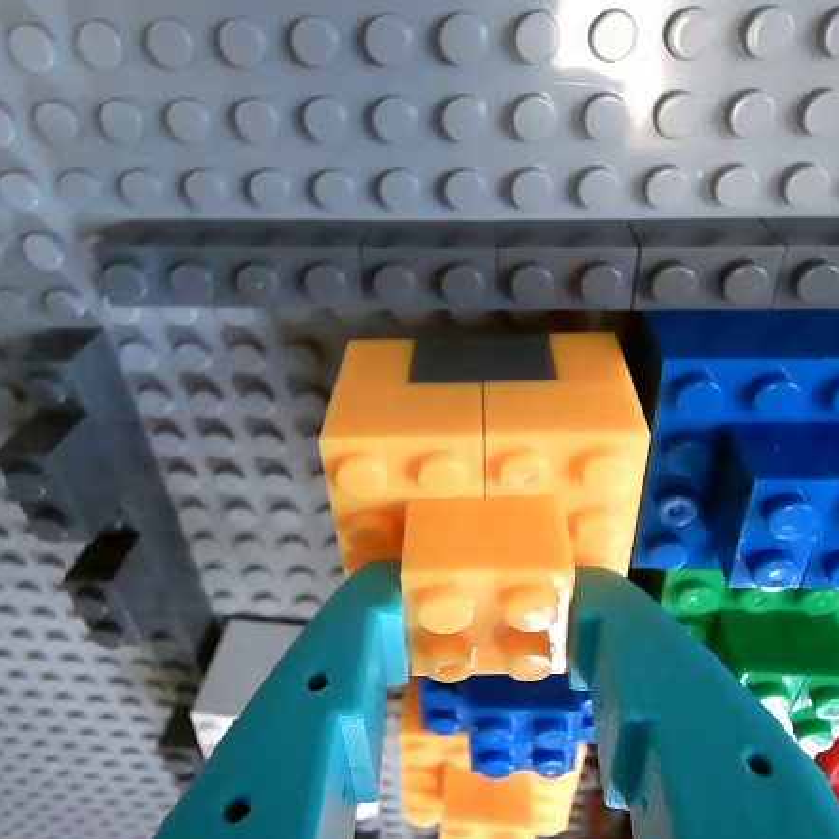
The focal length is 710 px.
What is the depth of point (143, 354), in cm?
9.9
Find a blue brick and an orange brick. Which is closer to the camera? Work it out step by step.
Blue brick: pixel (526, 724), depth ≈ 9.9 cm
Orange brick: pixel (488, 570), depth ≈ 6.9 cm
Depths: 6.9 < 9.9
Closer: orange brick
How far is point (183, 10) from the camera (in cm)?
7.4
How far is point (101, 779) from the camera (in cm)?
18.9
